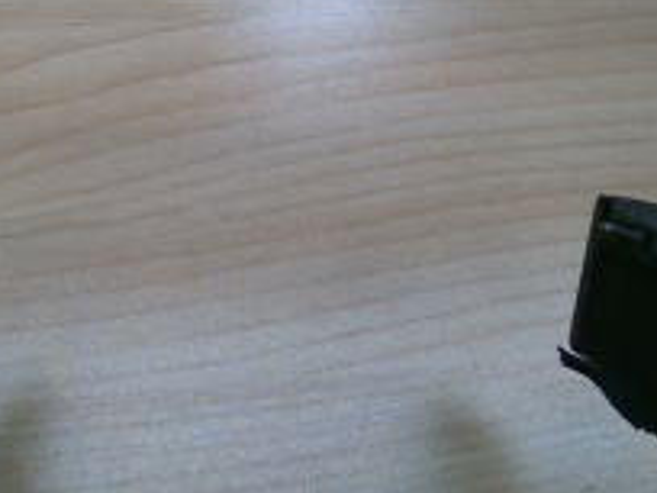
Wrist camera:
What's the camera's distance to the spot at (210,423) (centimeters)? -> 10.9
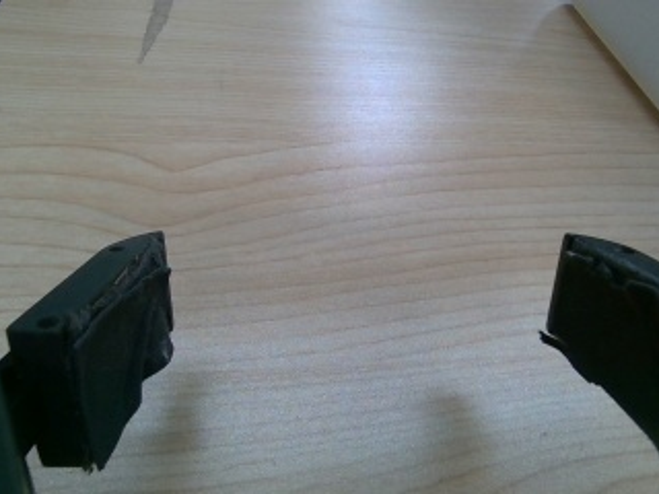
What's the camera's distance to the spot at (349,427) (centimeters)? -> 10.8
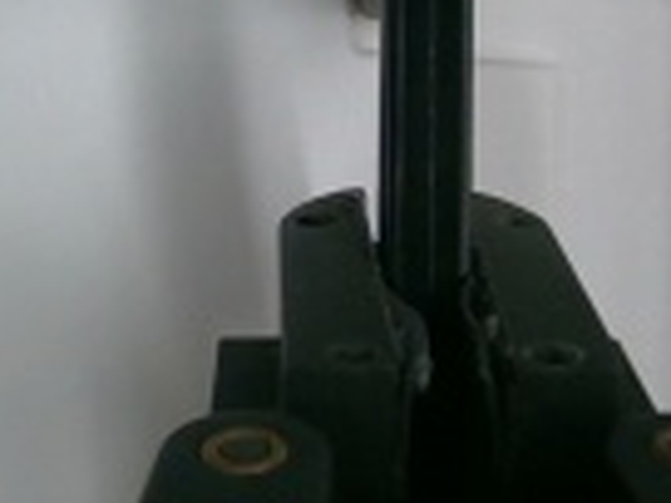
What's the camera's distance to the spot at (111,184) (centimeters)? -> 17.1
